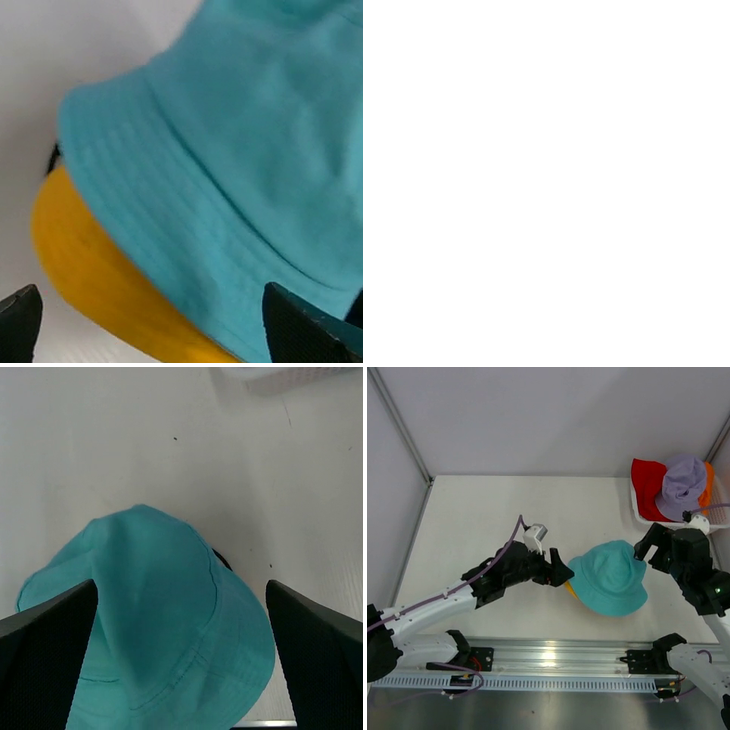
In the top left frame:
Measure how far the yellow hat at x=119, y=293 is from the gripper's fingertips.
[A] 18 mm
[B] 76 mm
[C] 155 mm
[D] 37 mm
D
